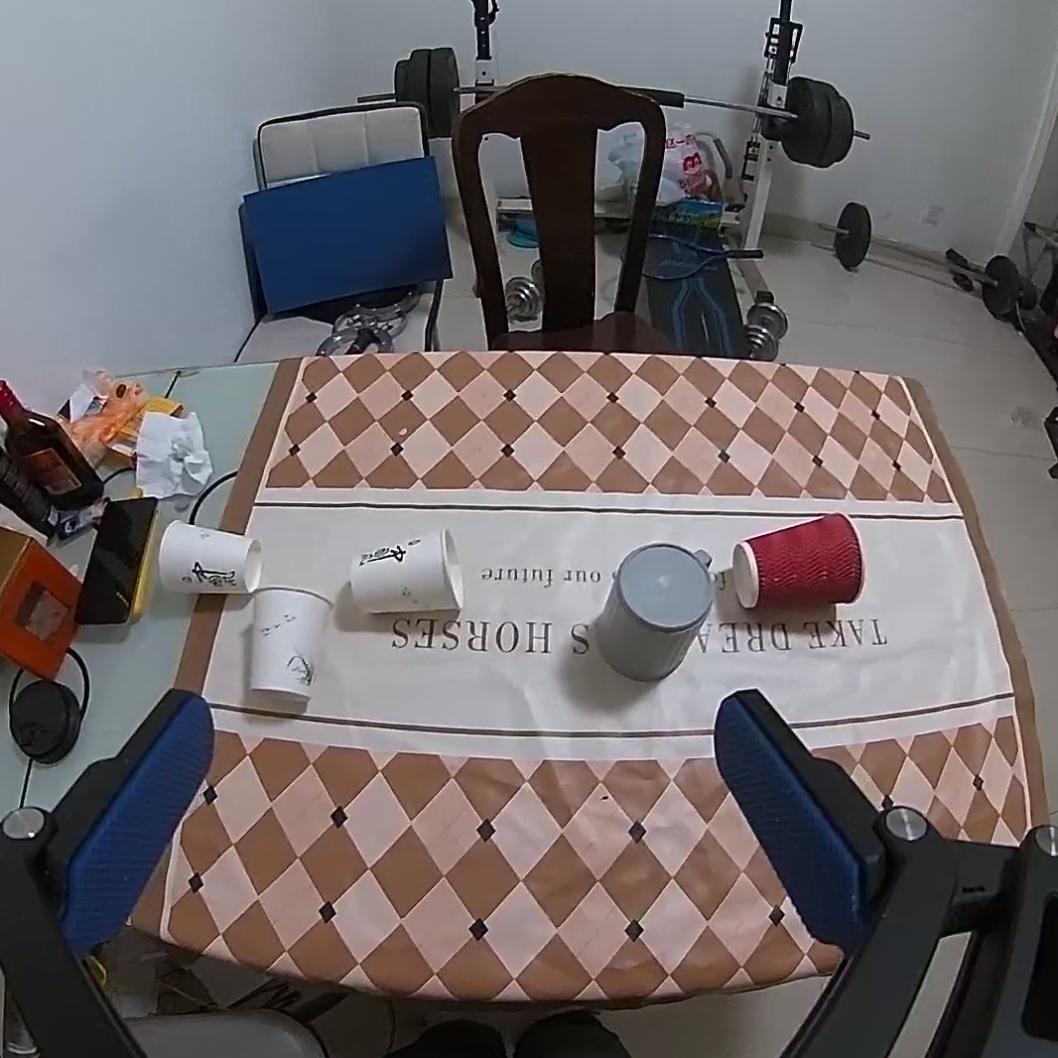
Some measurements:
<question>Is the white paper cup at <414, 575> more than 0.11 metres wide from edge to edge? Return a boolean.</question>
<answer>False</answer>
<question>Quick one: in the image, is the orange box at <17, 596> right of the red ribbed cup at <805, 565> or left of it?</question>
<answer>Left.</answer>
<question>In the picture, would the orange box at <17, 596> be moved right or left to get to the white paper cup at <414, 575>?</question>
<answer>Right.</answer>
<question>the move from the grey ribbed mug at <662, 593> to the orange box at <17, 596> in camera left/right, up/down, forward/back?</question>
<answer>Left 0.609 metres, down 0.022 metres, forward 0.039 metres.</answer>
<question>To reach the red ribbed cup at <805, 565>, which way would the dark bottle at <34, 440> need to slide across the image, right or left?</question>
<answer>Right.</answer>
